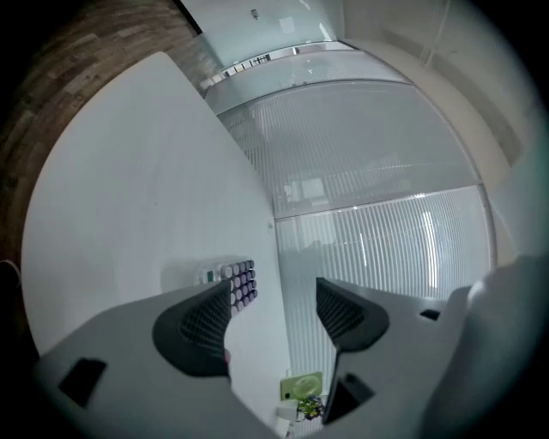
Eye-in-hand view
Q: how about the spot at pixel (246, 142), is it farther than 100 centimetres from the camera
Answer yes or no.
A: No.
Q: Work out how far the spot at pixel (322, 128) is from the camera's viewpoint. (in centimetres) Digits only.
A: 61.9
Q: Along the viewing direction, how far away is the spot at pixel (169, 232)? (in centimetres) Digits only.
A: 13.1
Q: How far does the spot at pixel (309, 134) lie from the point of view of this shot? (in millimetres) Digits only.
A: 634
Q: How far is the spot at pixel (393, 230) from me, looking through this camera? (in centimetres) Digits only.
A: 45.1
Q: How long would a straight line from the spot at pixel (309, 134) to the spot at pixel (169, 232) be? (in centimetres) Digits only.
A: 77.1
